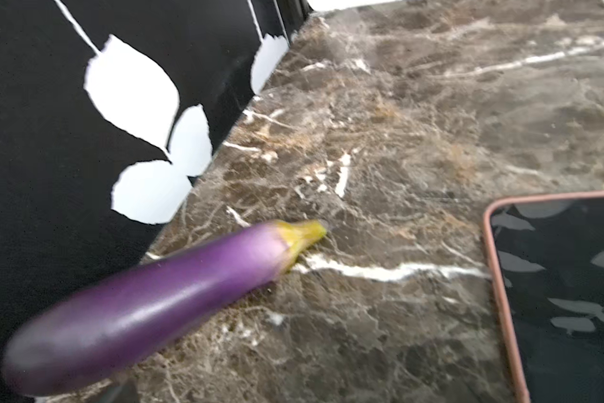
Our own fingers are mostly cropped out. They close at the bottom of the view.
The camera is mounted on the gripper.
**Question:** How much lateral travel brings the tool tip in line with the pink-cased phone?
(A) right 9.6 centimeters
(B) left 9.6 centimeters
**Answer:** (A) right 9.6 centimeters

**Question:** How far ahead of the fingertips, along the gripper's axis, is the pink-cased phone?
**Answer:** 2.3 centimeters

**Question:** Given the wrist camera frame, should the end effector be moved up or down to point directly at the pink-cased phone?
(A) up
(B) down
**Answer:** (B) down

